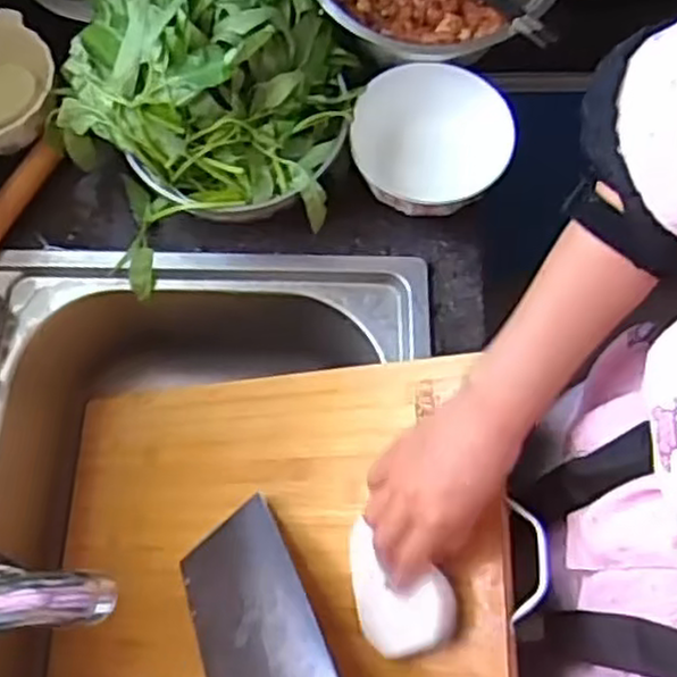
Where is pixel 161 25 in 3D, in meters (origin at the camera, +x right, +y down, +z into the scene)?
(-0.131, -0.233, 0.565)

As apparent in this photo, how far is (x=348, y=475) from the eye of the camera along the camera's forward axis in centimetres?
64.8

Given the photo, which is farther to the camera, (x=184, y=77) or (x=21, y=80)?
(x=21, y=80)

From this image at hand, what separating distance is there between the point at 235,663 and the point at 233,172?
364 mm

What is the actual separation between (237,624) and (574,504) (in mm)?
250

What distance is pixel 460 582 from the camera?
0.575m

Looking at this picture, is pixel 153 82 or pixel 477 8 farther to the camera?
pixel 477 8

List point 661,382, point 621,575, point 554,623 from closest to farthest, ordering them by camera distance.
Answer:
point 661,382 → point 621,575 → point 554,623

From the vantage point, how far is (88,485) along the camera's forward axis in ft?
2.642

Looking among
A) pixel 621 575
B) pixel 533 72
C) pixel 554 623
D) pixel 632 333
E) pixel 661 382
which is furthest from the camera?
pixel 533 72

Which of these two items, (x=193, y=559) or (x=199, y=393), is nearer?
(x=193, y=559)

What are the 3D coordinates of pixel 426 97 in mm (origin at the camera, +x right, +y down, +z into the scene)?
(80, -223, 724)

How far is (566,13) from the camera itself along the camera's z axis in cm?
80.3

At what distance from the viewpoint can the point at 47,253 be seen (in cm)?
69.0

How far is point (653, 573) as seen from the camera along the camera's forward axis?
46.9 centimetres

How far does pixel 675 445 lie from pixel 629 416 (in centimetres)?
15.3

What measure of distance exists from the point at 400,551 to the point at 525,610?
0.093 m

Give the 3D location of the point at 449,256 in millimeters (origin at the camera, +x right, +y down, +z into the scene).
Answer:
(96, -75, 712)

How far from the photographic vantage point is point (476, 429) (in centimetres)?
53.1

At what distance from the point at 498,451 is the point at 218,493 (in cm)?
27.4

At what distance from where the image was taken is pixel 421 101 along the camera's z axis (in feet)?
2.386

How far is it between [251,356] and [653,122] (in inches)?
20.21

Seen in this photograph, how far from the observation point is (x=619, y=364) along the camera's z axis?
1.844ft
